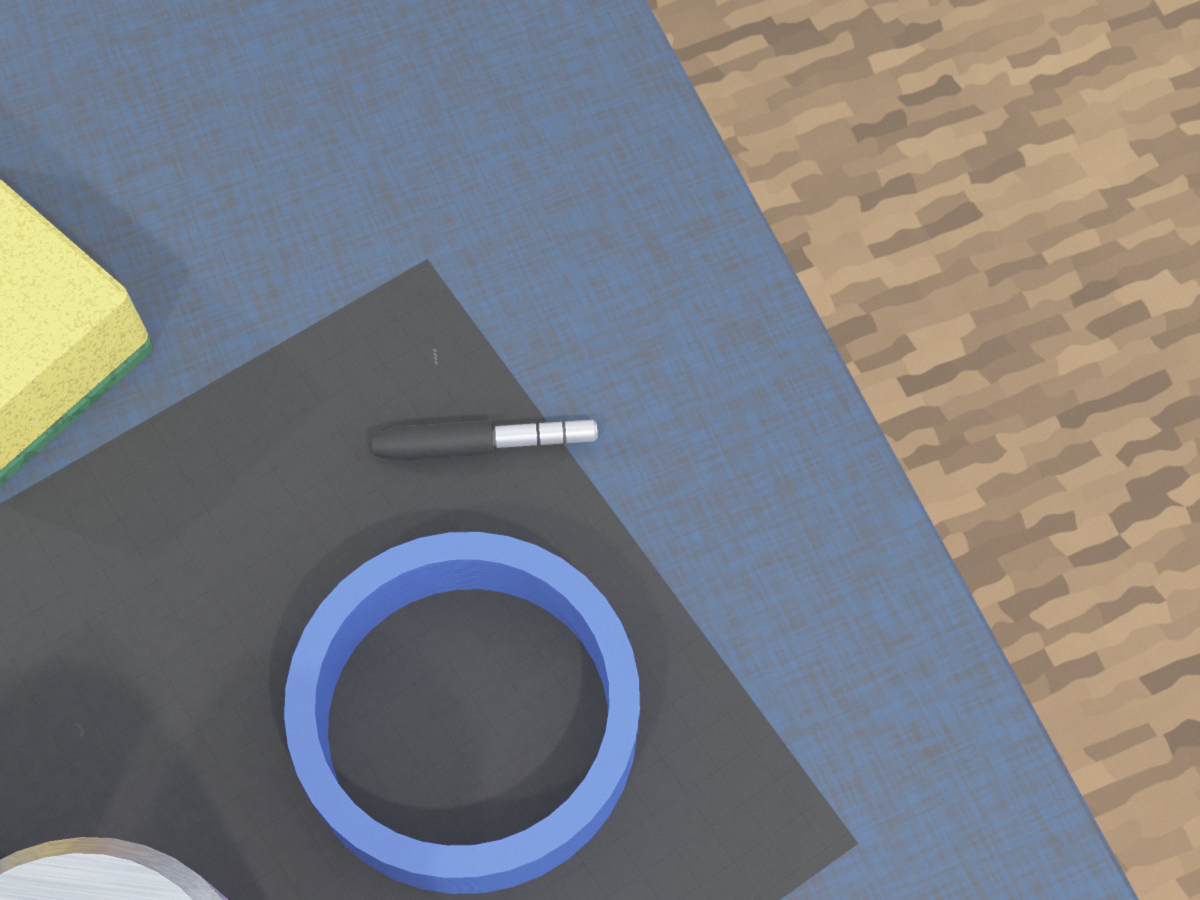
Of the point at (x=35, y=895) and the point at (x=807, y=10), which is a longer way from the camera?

point at (x=807, y=10)

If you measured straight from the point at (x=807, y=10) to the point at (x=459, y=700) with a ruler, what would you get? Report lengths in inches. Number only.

42.7

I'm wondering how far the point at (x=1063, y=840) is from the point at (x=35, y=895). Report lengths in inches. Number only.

10.3

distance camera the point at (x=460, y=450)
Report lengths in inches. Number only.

19.1

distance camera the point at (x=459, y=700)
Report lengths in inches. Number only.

18.2

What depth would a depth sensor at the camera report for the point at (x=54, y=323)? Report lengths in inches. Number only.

18.5

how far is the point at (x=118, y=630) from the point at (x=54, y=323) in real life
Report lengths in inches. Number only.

3.4

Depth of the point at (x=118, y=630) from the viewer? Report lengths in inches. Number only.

18.5

